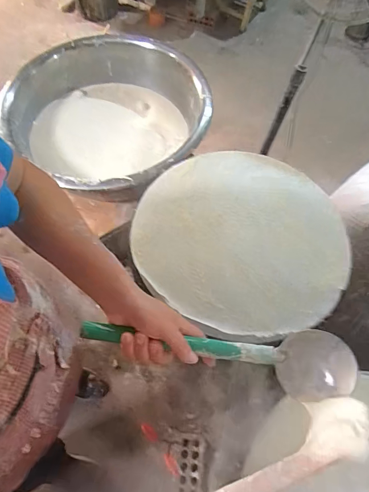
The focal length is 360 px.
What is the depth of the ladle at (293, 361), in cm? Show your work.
Edges: (81, 337), (350, 347)
True size ≈ 32.8 cm
Size in the image = sqrt((350 - 81)^2 + (347 - 337)^2) = 269 px
Depth = focal length * true size / size in the image = 360 * 32.8 / 269 = 43.9 cm
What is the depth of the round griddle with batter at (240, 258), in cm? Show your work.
Edges: (130, 247), (351, 247)
True size ≈ 39.5 cm
Size in the image = 351 - 130 = 221 px
Depth = focal length * true size / size in the image = 360 * 39.5 / 221 = 64.3 cm
